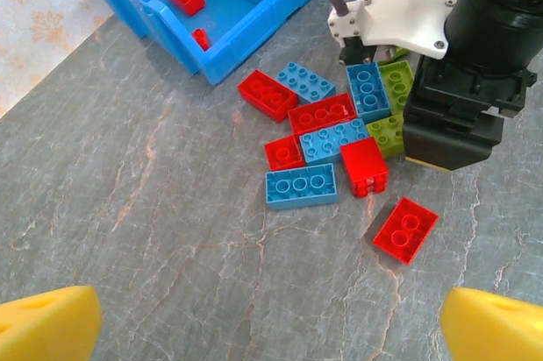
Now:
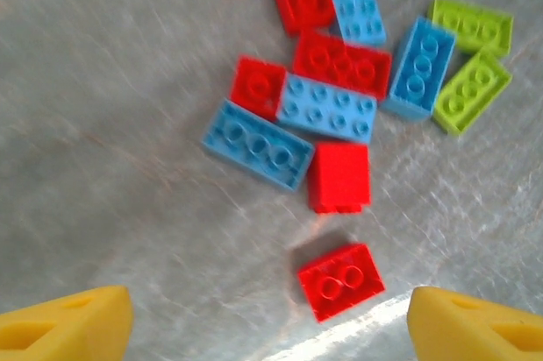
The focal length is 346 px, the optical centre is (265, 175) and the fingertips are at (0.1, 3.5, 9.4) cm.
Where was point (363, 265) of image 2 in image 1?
[413, 211]
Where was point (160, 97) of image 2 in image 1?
[229, 200]
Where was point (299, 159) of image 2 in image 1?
[329, 175]
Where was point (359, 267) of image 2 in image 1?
[411, 213]
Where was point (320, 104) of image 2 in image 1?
[327, 139]
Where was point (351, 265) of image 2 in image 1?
[405, 216]
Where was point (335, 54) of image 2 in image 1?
[314, 112]
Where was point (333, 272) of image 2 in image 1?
[396, 226]
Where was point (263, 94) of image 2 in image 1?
[288, 155]
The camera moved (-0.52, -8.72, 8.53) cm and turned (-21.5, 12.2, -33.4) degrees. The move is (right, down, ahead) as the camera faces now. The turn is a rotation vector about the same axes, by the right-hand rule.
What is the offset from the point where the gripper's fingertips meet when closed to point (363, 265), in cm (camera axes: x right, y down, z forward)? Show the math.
Match in image 1: (413, 211)
Lens distortion: small
Without the rotation = (413, 211) rotated by (21.5, -12.2, 33.4) degrees = (330, 139)
Parallax in y = 139 − 265 = -126 px
Pixels from centre = 139 − 175 = -36 px
Depth = (focal length × move down − pixels from centre × move ahead) / parallax = (346 × (-8.72) − (-36) × 8.53) / (-126) = (-3017.12 − (-307.08)) / (-126) = -2710.04 / (-126) = 21.5 cm
Right of the camera ≈ 6.2 cm
Down from the camera ≈ 5.7 cm
From the fingertips = (right, down, depth) − fingertips = (6.2, 5.7, 21.5) − (0.1, 3.5, 9.4) = (6.1, 2.2, 12.1) cm
Would the fingertips close on that exact spot? no
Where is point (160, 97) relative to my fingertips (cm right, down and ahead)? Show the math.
Match in image 1: (229, 200)
Lens distortion: small
Without the rotation = (229, 200) rotated by (21.5, -12.2, 33.4) degrees = (182, 22)
Parallax in y = 22 − 97 = -75 px
Pixels from centre = 22 − 175 = -153 px
Depth = (focal length × move down − pixels from centre × move ahead) / parallax = (346 × (-8.72) − (-153) × 8.53) / (-75) = (-3017.12 − (-1305.09)) / (-75) = -1712.03 / (-75) = 22.8 cm
Right of the camera = (x − centre x) × depth / focal length = (160 − 265) × 22.8 / 346 = -6.9 cm
Down from the camera = (y − centre y) × depth / focal length = (97 − 175) × 22.8 / 346 = -5.1 cm
From the fingertips = (right, down, depth) − fingertips = (-6.9, -5.1, 22.8) − (0.1, 3.5, 9.4) = (-7.0, -8.6, 13.4) cm
Would the fingertips close on that exact spot? no
